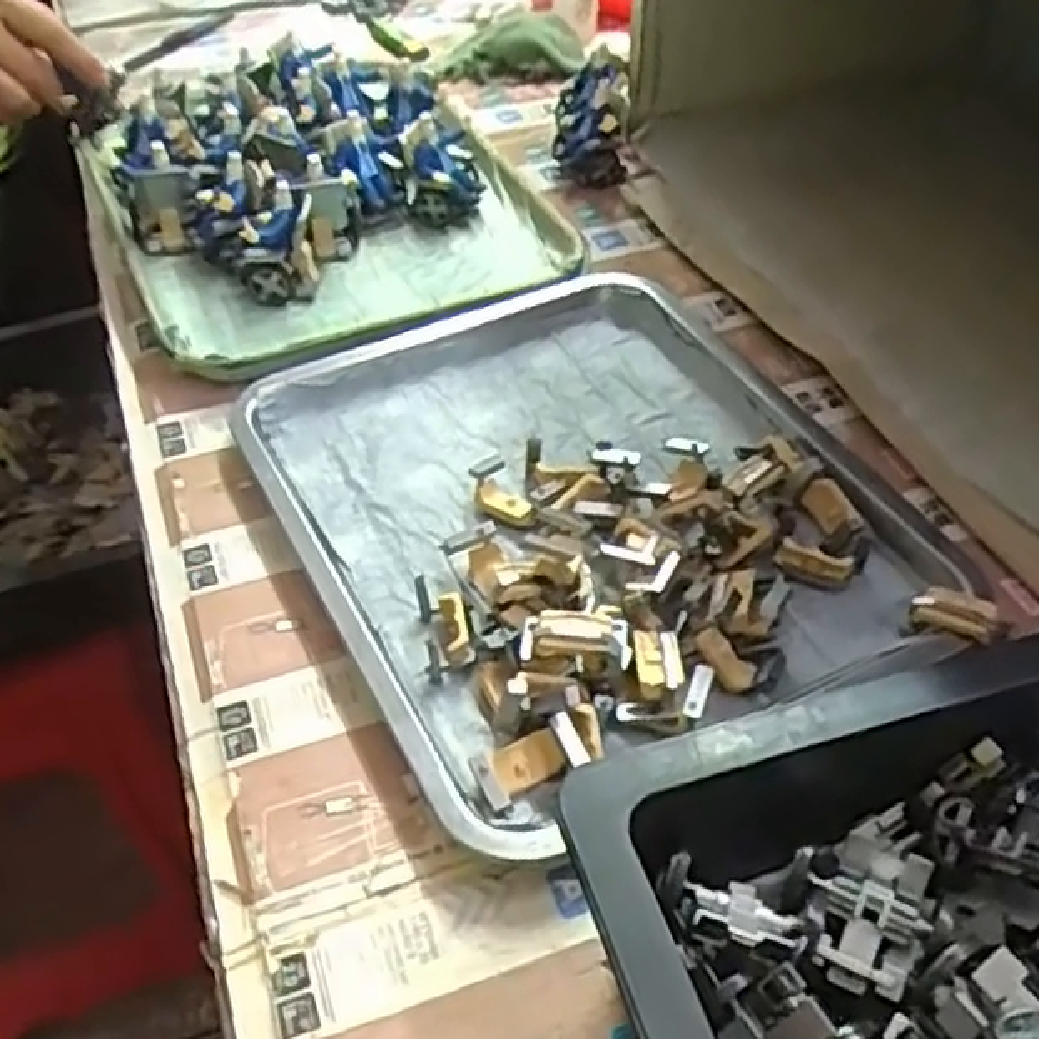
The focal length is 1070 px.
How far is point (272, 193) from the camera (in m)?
0.668
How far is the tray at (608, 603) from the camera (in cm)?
51.6
